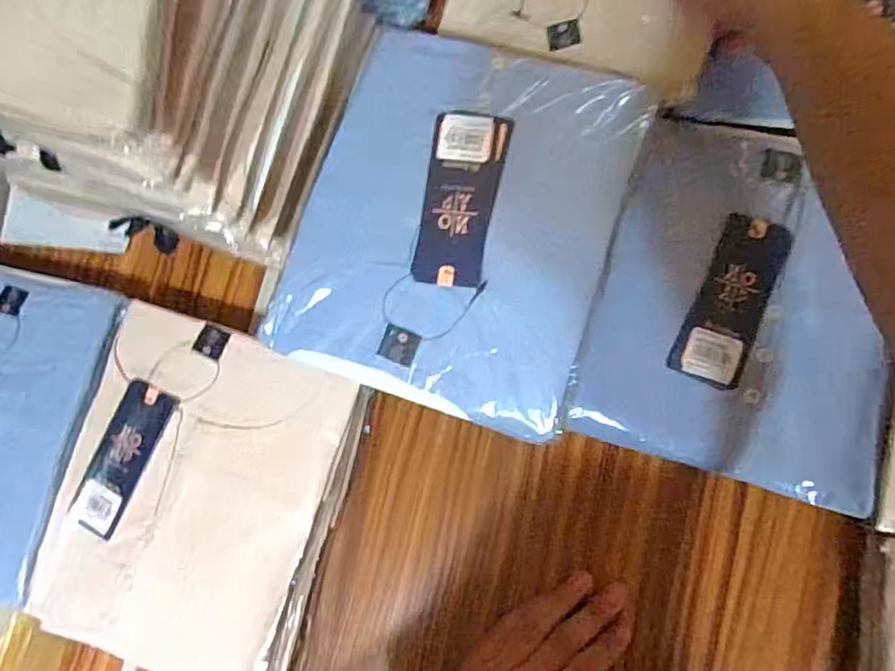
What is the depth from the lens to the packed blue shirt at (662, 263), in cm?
42.1
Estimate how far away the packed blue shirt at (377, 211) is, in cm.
39.3
